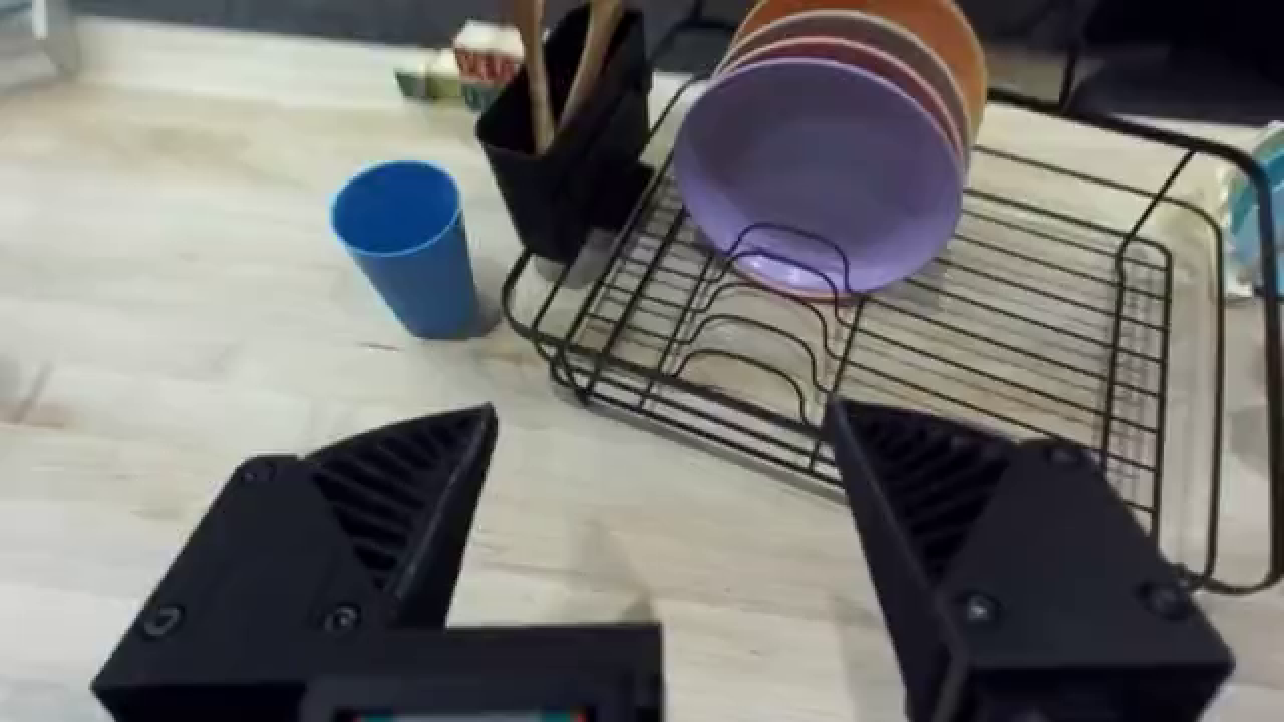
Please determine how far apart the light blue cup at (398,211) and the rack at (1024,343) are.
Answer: ~0.428m
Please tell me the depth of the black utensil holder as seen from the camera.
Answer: ~0.458m
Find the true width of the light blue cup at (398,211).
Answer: ~0.063m
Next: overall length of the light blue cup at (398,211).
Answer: ~0.110m
